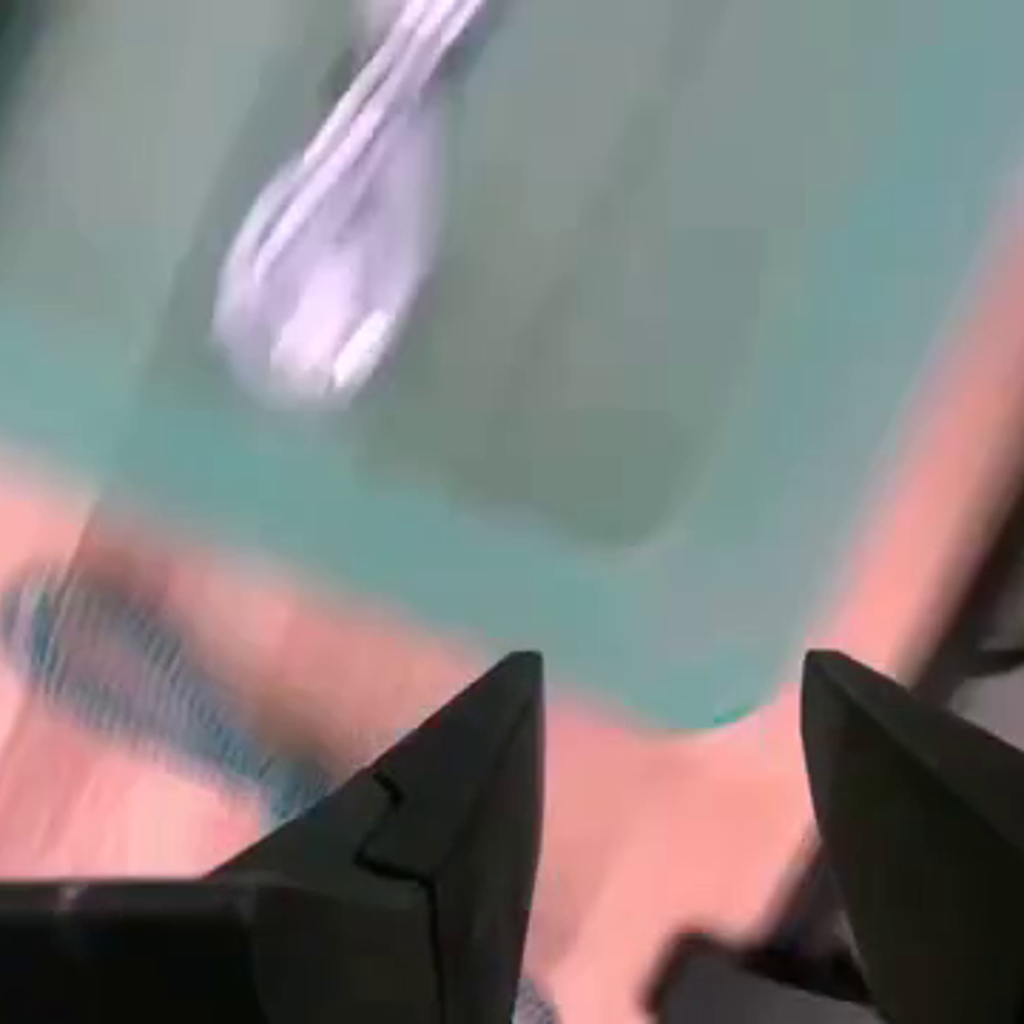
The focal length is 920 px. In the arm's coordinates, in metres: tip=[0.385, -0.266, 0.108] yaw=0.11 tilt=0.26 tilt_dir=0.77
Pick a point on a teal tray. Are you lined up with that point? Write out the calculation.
Teal tray: pixel (587, 484)
Spot straight below the gripper: (553, 540)
Gap right in the picture ~ 0.007 m
Gap up in the picture ~ 0.011 m
Picture right, in the arm's axes = (cos(yaw), sin(yaw)) = (cos(0.11), sin(0.11)) = (0.994, 0.110)
Picture up, in the arm's axes = (-sin(yaw), cos(yaw)) = (-0.110, 0.994)
Move = gap right * picture right + gap up * picture up = 0.007 * (0.994, 0.110) + 0.011 * (-0.110, 0.994) = (0.006, 0.012) m
Goal = tip + move = (0.385, -0.266) + (0.006, 0.012) = (0.391, -0.254) m
Distance to move = sqrt(0.006**2 + 0.012**2) = 0.013 m
Lined up (within 0.02 m)? 0.013 < 0.02, so yes
